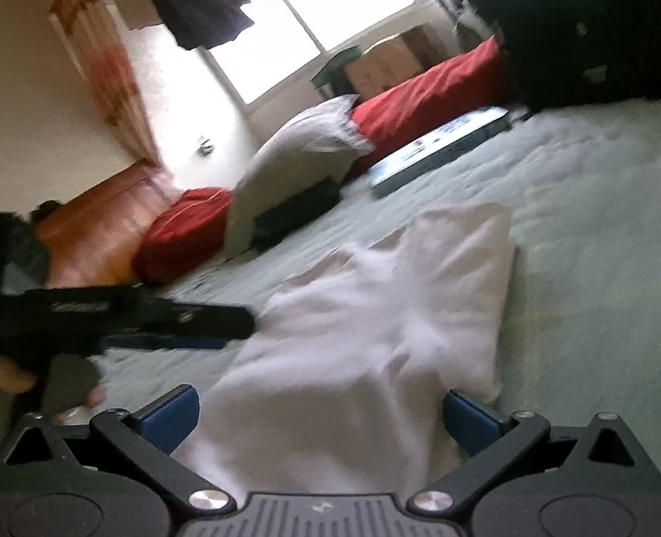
depth of the spot at pixel [324, 182] ... 790 mm.
depth to the spot at pixel [249, 365] ... 284 mm.
lens-to-spot at pixel [143, 467] distance ... 61 mm.
d_depth(the spot at pixel [564, 297], the spot at pixel [85, 316]) ... 42 mm.
distance from camera to the spot at pixel [317, 57] ... 2385 mm.
the spot at pixel [143, 467] to the spot at pixel [317, 57] dist ... 2775 mm.
